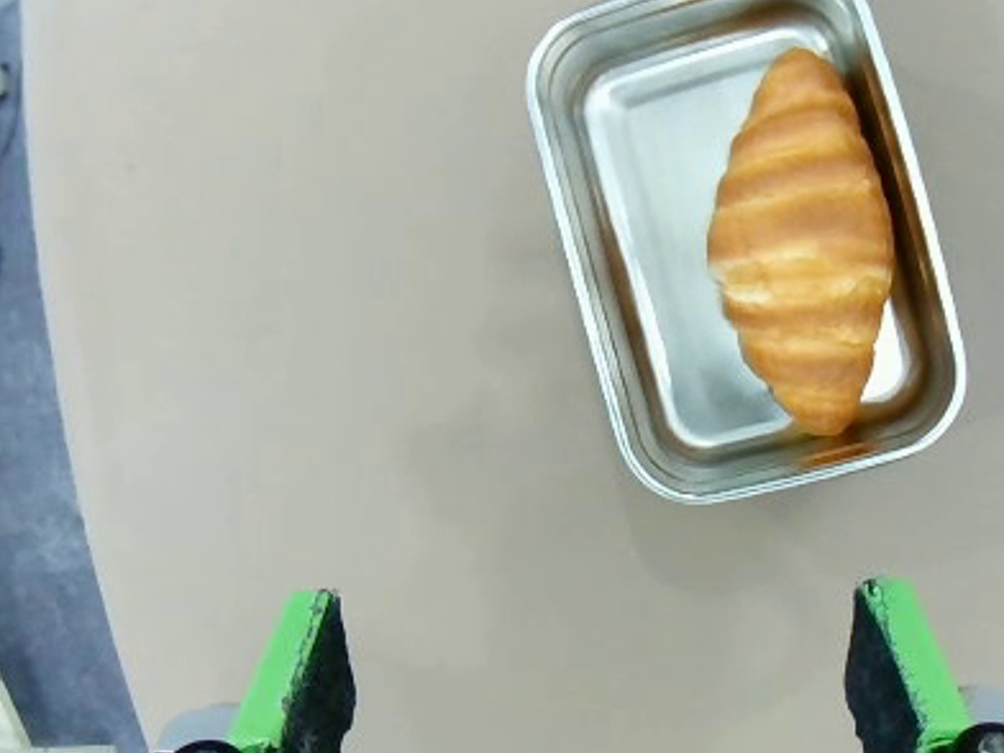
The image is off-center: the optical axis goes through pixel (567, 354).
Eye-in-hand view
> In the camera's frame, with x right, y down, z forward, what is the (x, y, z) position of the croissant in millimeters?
(83, -39, 323)
